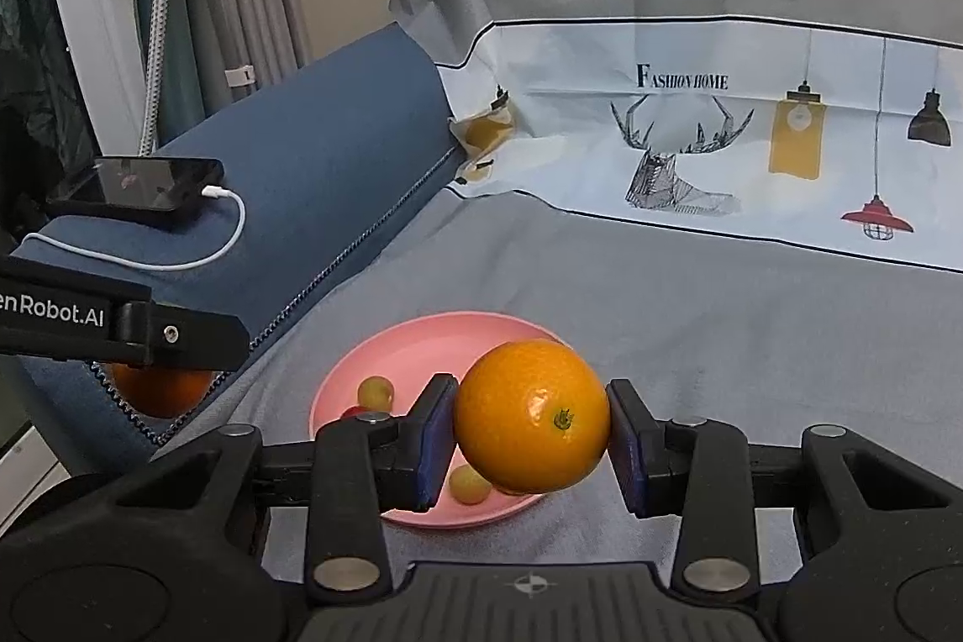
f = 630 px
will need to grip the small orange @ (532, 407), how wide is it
About 0.03 meters.
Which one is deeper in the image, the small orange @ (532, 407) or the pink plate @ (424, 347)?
The pink plate.
